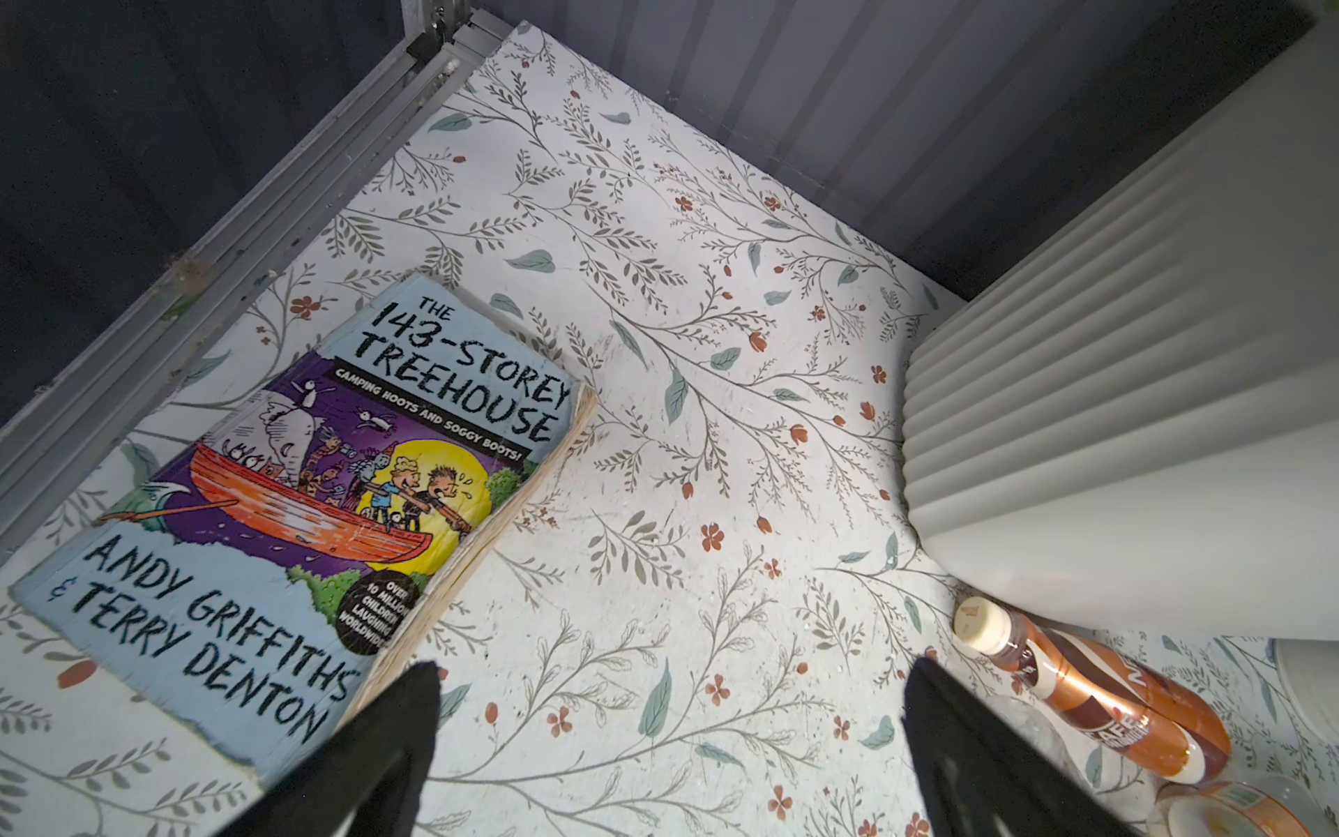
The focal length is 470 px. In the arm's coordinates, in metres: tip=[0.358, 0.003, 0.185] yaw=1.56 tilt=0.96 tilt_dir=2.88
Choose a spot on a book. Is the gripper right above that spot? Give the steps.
Book: pixel (258, 588)
Where the gripper would land: (551, 675)
Error right in the picture ~ -0.124 m
Error up in the picture ~ 0.032 m
Picture right, in the arm's axes = (cos(yaw), sin(yaw)) = (cos(1.56), sin(1.56)) = (0.011, 1.000)
Picture up, in the arm's axes = (-sin(yaw), cos(yaw)) = (-1.000, 0.011)
Move = error right * picture right + error up * picture up = -0.124 * (0.011, 1.000) + 0.032 * (-1.000, 0.011) = (-0.033, -0.124) m
Target = tip + move = (0.358, 0.003) + (-0.033, -0.124) = (0.325, -0.121) m
Length of the move = sqrt((-0.033)**2 + (-0.124)**2) = 0.128 m
Lined up (within 0.02 m)? 0.128 >= 0.02, so no
